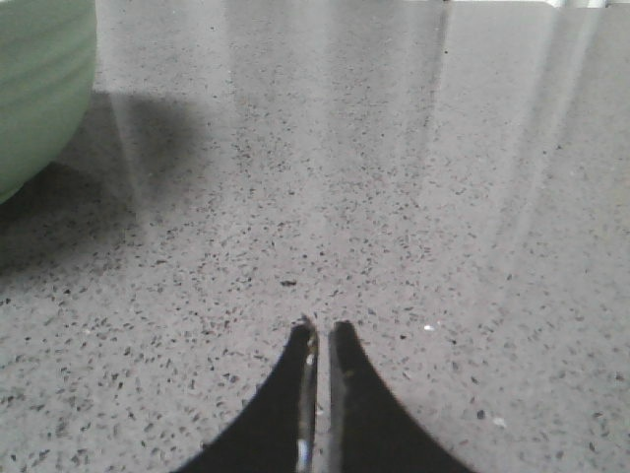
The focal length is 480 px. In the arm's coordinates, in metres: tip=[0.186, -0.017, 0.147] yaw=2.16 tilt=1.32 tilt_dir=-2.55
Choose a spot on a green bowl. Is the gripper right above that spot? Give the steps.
Green bowl: at (46, 34)
Spot straight below the gripper: (325, 443)
Error right in the picture ≈ -0.095 m
Error up in the picture ≈ 0.107 m
Picture right, in the arm's axes = (cos(yaw), sin(yaw)) = (cos(2.16), sin(2.16)) = (-0.556, 0.831)
Picture up, in the arm's axes = (-sin(yaw), cos(yaw)) = (-0.831, -0.556)
Move = error right * picture right + error up * picture up = -0.095 * (-0.556, 0.831) + 0.107 * (-0.831, -0.556) = (-0.036, -0.138) m
New position = tip + move = (0.186, -0.017) + (-0.036, -0.138) = (0.150, -0.155) m
Length of the move = sqrt((-0.036)^2 + (-0.138)^2) = 0.143 m
Lined up (within 0.02 m)? 0.143 >= 0.02, so no
